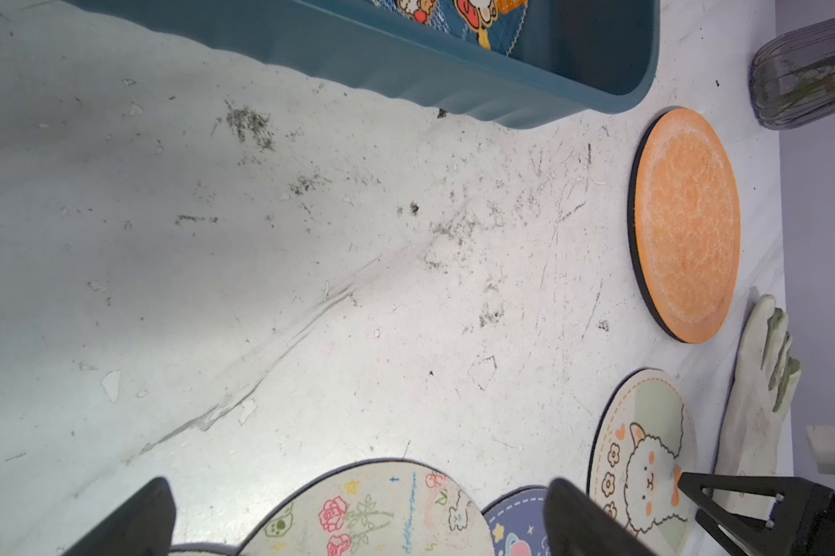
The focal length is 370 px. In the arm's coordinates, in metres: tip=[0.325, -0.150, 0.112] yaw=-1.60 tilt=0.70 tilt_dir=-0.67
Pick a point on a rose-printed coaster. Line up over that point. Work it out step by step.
Rose-printed coaster: at (378, 546)
Spot straight below the gripper: (280, 417)
Gap right in the image ≈ 0.054 m
Gap up in the image ≈ -0.070 m
Image right, in the arm's axes = (cos(yaw), sin(yaw)) = (cos(-1.60), sin(-1.60)) = (-0.029, -1.000)
Image up, in the arm's axes = (-sin(yaw), cos(yaw)) = (1.000, -0.029)
Move = gap right · image right + gap up · image up = 0.054 · (-0.029, -1.000) + (-0.070) · (1.000, -0.029) = (-0.072, -0.052) m
New position = tip + move = (0.325, -0.150) + (-0.072, -0.052) = (0.253, -0.202) m
Distance to move = √((-0.072)² + (-0.052)²) = 0.089 m
Lined up to begin with (within 0.02 m)? 0.089 ≥ 0.02, so no
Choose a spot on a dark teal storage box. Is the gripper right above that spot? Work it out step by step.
Dark teal storage box: at (582, 61)
Spot straight below the gripper: (280, 417)
Gap right in the image ≈ 0.181 m
Gap up in the image ≈ 0.198 m
Image right, in the arm's axes = (cos(yaw), sin(yaw)) = (cos(-1.60), sin(-1.60)) = (-0.029, -1.000)
Image up, in the arm's axes = (-sin(yaw), cos(yaw)) = (1.000, -0.029)
Move = gap right · image right + gap up · image up = 0.181 · (-0.029, -1.000) + 0.198 · (1.000, -0.029) = (0.193, -0.187) m
New position = tip + move = (0.325, -0.150) + (0.193, -0.187) = (0.518, -0.337) m
Distance to move = √(0.193² + (-0.187)²) = 0.269 m
Lined up (within 0.02 m)? 0.269 ≥ 0.02, so no
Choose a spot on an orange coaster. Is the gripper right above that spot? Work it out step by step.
Orange coaster: at (684, 198)
Spot straight below the gripper: (280, 417)
Gap right in the image ≈ 0.388 m
Gap up in the image ≈ 0.153 m
Image right, in the arm's axes = (cos(yaw), sin(yaw)) = (cos(-1.60), sin(-1.60)) = (-0.029, -1.000)
Image up, in the arm's axes = (-sin(yaw), cos(yaw)) = (1.000, -0.029)
Move = gap right · image right + gap up · image up = 0.388 · (-0.029, -1.000) + 0.153 · (1.000, -0.029) = (0.142, -0.392) m
New position = tip + move = (0.325, -0.150) + (0.142, -0.392) = (0.467, -0.542) m
Distance to move = √(0.142² + (-0.392)²) = 0.417 m
Lined up (within 0.02 m)? 0.417 ≥ 0.02, so no
